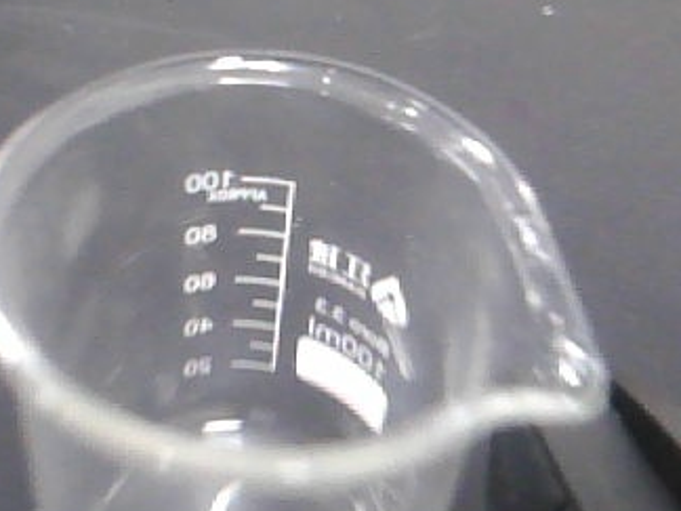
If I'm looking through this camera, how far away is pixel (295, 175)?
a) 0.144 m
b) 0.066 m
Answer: a
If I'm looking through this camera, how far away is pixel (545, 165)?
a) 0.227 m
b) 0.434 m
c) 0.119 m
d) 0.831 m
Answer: a
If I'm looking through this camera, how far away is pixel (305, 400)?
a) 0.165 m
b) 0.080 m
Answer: a
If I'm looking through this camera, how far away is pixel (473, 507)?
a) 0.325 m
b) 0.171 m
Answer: b
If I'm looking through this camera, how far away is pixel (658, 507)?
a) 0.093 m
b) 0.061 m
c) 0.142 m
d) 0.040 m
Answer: a
